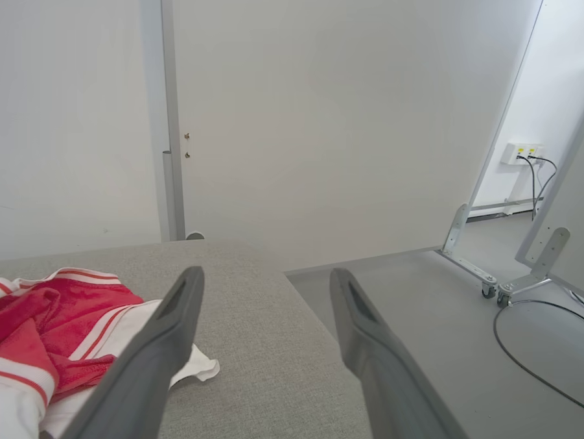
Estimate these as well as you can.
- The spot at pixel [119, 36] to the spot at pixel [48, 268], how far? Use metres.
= 0.389
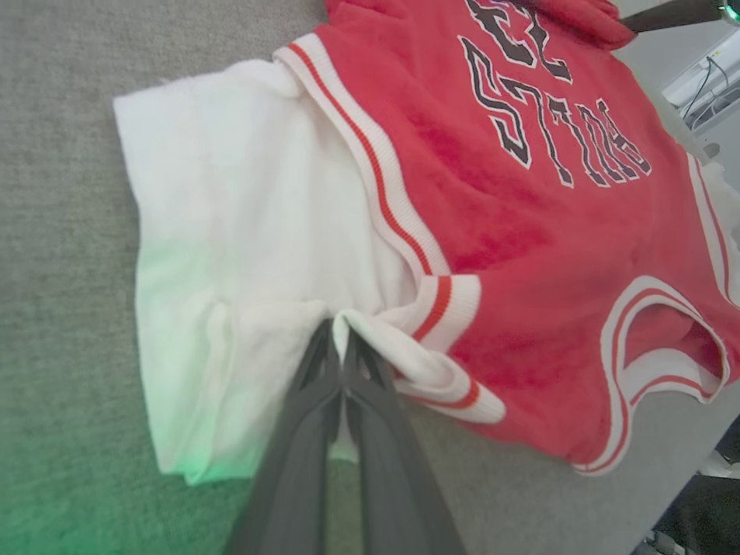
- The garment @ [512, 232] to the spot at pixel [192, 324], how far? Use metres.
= 0.110
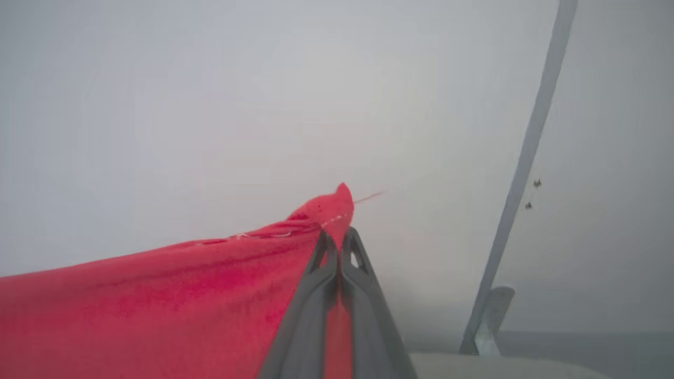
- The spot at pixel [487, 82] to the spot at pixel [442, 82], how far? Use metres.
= 0.046
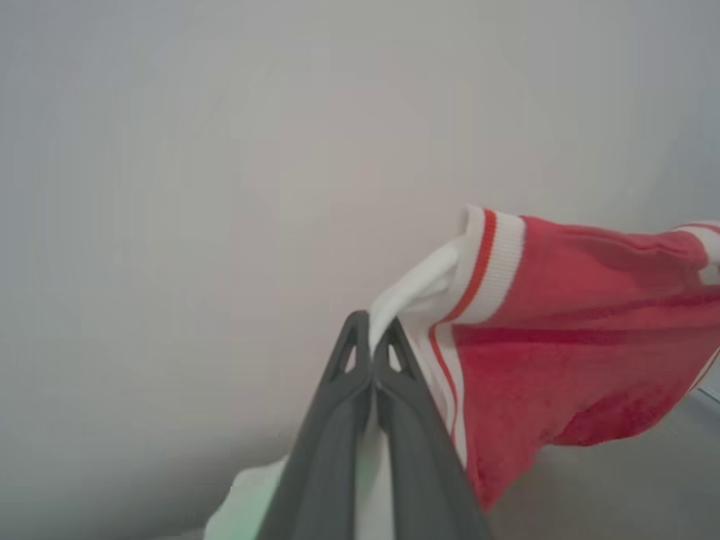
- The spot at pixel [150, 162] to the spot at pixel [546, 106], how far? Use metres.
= 0.365
